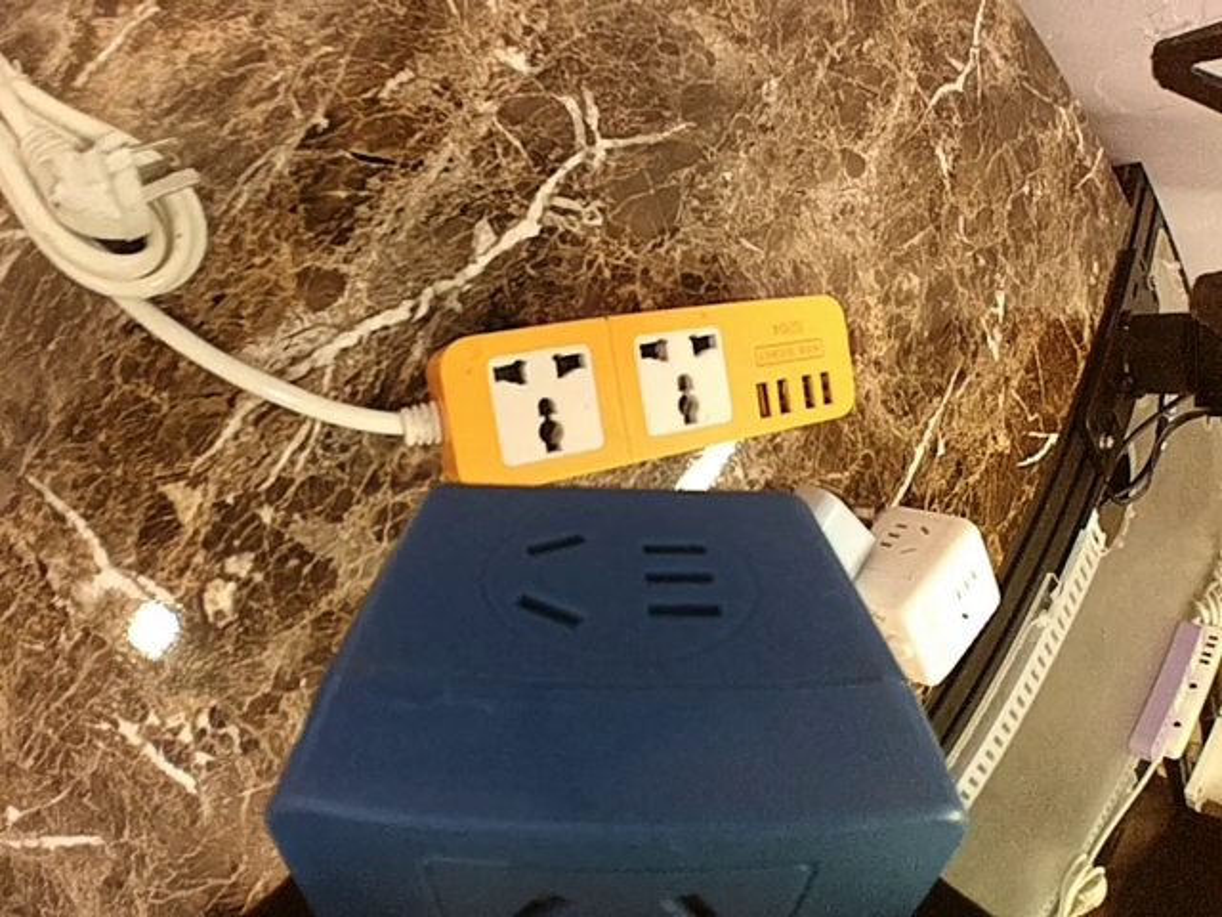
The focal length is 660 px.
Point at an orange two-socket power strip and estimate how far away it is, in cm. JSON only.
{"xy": [548, 402], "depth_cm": 20.4}
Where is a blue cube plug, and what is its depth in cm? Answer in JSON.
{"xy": [600, 702], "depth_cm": 5.5}
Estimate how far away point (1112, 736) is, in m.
0.467
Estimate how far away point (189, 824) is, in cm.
19.2
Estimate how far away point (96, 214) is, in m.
0.141
